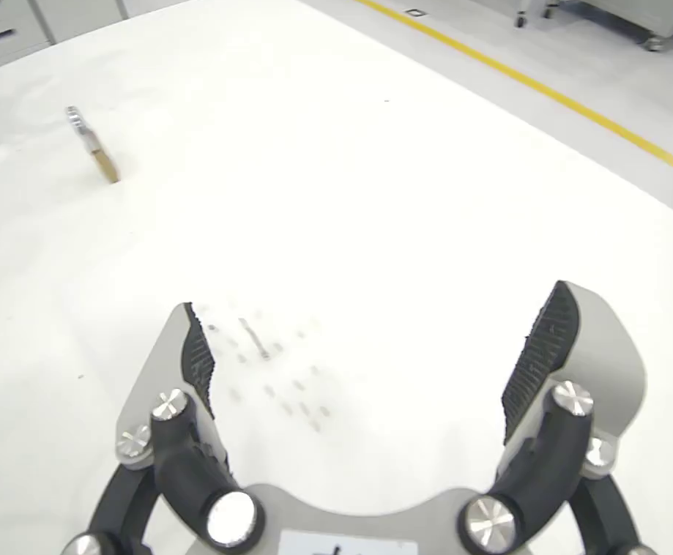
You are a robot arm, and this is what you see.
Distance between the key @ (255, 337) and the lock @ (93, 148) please Going straight from the key @ (255, 337) to the lock @ (93, 148) covers 245mm.
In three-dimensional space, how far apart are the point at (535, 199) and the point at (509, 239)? A straight line from the point at (535, 199) to the point at (509, 239) would be 57mm long.
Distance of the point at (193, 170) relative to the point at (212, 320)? The real-world distance between the point at (212, 320) and the point at (193, 170) is approximately 171mm.
